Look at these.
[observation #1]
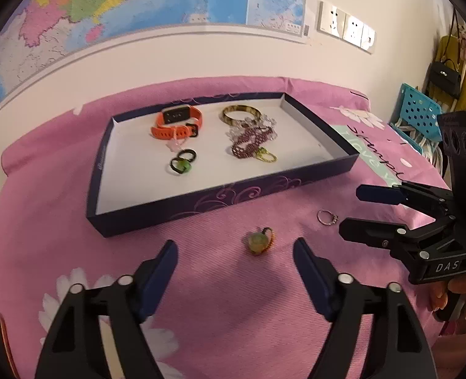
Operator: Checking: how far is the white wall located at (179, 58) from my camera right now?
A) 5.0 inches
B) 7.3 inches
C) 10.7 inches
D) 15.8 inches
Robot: C) 10.7 inches
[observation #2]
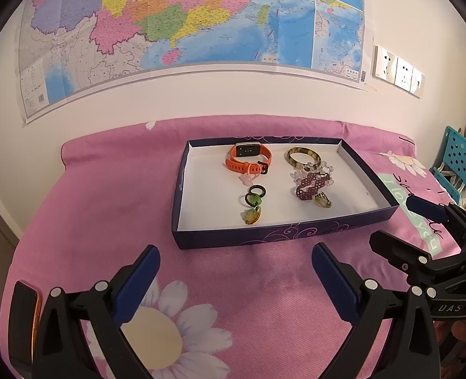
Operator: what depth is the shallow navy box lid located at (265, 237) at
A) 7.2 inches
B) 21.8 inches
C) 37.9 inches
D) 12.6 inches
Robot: A) 7.2 inches
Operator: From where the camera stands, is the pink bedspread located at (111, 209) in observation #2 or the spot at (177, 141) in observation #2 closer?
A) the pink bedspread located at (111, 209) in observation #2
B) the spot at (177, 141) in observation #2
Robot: A) the pink bedspread located at (111, 209) in observation #2
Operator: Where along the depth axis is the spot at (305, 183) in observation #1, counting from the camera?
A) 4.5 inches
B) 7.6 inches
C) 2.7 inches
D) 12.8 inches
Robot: B) 7.6 inches
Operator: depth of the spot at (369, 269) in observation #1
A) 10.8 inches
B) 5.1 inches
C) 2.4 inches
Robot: B) 5.1 inches
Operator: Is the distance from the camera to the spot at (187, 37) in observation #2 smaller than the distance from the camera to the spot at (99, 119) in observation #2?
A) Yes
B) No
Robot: A) Yes
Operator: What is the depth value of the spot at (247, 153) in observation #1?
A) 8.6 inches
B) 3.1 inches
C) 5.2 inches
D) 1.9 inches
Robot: A) 8.6 inches
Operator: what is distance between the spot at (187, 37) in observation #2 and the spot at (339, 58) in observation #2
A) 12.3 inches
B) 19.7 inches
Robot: A) 12.3 inches
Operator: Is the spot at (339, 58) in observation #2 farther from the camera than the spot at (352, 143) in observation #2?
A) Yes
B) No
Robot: B) No
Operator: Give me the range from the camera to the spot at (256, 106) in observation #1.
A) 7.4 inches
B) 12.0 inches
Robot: B) 12.0 inches
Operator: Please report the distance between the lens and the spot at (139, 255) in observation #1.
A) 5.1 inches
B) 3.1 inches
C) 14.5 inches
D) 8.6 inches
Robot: A) 5.1 inches
